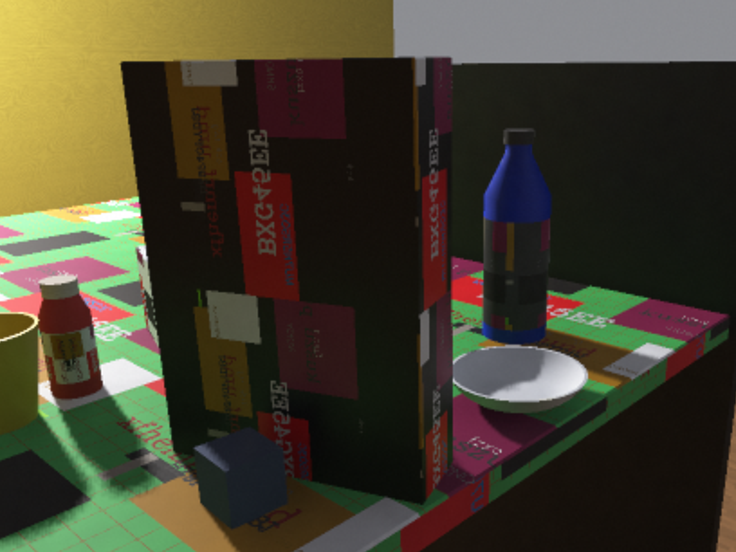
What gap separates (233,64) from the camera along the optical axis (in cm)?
45.8

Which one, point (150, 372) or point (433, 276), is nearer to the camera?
point (433, 276)

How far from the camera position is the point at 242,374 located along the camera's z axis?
0.521m

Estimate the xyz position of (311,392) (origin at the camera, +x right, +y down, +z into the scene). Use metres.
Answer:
(-0.038, 0.078, 0.500)

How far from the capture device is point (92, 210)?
5.097ft

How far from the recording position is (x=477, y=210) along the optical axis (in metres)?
1.058

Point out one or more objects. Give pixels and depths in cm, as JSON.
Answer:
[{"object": "bowl", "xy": [518, 377], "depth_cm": 66.3}, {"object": "bottle", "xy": [67, 340], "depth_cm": 66.0}]

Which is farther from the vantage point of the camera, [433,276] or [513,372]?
[513,372]

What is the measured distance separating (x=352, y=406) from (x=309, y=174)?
0.501 feet

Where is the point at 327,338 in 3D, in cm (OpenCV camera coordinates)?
(-2.6, 4.0, 48.2)

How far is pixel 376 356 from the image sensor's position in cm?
47.0

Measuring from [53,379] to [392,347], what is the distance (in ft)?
1.186

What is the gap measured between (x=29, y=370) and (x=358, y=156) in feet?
1.164

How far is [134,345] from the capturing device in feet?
2.616

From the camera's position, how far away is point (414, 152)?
422mm

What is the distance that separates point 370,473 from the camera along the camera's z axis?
1.628ft

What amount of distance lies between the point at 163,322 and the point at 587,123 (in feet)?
1.941
